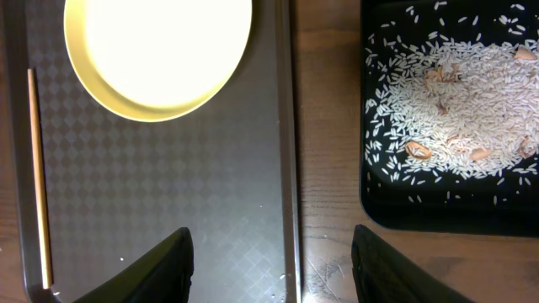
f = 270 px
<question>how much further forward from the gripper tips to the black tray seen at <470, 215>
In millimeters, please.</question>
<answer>104 mm forward.</answer>
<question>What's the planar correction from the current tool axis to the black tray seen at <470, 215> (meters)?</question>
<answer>The in-plane displacement from the gripper axis to the black tray seen at <470, 215> amounts to 0.162 m right and 0.066 m down.</answer>
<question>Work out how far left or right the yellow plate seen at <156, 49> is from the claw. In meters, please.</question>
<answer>Roughly 0.108 m left for the yellow plate seen at <156, 49>.</answer>
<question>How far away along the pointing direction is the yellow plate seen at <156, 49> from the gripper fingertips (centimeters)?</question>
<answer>Roughly 20.5 cm.</answer>
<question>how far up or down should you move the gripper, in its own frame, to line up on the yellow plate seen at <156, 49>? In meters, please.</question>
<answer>In gripper coordinates, the vertical correction needed to align with the yellow plate seen at <156, 49> is 0.051 m up.</answer>
